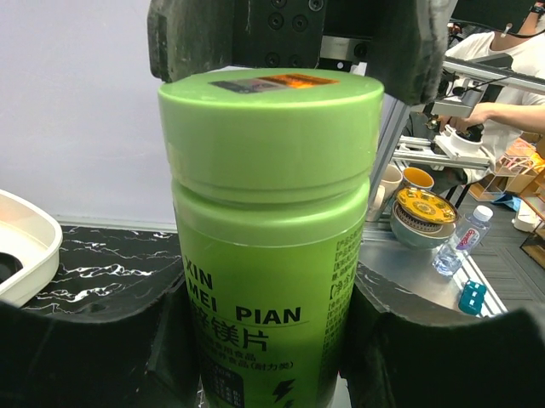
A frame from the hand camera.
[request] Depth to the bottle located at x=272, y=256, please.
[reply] ~7.2 cm
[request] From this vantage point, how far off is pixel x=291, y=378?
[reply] ~9.3 cm
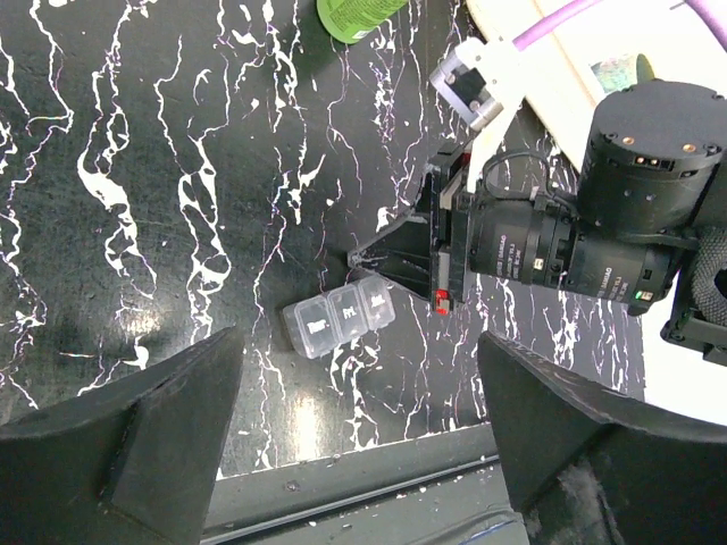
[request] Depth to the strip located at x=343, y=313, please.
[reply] ~32.2 cm
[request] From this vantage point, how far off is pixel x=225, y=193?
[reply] ~29.8 cm
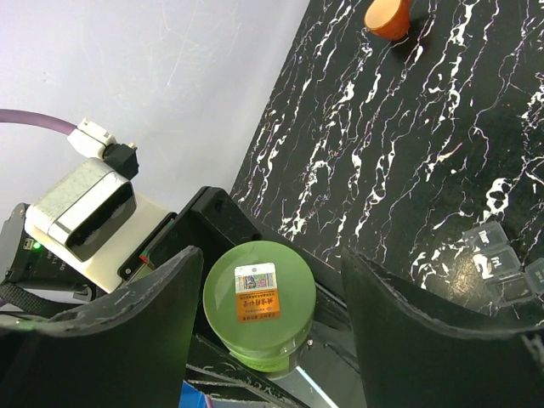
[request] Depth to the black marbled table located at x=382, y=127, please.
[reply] ~52.6 cm
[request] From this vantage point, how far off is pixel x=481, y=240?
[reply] ~36.4 cm
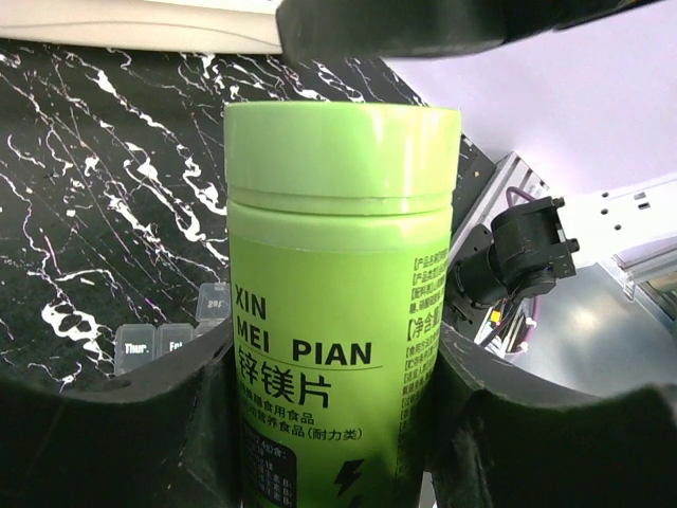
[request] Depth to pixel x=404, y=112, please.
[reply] ~6.6 cm
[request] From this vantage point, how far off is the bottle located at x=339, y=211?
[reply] ~6.8 cm
